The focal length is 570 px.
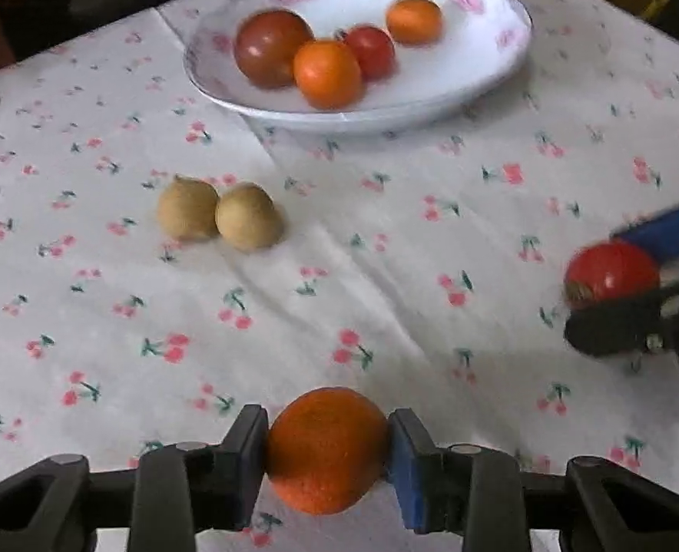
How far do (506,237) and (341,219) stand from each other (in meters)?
0.067

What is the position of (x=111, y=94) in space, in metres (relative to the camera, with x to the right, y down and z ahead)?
(-0.140, -0.113, 0.322)

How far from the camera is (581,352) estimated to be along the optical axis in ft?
0.599

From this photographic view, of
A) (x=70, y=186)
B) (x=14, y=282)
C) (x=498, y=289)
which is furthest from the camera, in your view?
(x=70, y=186)

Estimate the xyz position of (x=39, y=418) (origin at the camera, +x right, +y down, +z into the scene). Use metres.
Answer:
(-0.109, 0.052, 0.183)

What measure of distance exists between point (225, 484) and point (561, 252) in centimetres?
16.1

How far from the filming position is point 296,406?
0.461 ft

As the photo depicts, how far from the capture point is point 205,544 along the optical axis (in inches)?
6.02

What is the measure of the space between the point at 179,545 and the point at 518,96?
10.73 inches

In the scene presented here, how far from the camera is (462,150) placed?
25.5 cm

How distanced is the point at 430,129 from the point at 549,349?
127mm

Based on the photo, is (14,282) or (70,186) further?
(70,186)

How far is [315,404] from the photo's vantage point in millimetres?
139

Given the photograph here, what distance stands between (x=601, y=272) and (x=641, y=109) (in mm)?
145

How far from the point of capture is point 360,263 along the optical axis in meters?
0.219

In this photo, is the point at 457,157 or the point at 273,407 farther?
the point at 457,157

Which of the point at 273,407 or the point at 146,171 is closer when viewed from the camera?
the point at 273,407

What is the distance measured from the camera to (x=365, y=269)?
0.713 feet

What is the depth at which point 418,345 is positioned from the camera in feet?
0.633

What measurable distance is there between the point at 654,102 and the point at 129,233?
10.88 inches

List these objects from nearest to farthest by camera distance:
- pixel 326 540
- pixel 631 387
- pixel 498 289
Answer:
pixel 326 540
pixel 631 387
pixel 498 289

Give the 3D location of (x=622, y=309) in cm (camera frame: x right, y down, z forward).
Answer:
(8.4, 1.0, 15.6)

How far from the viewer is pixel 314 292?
212mm
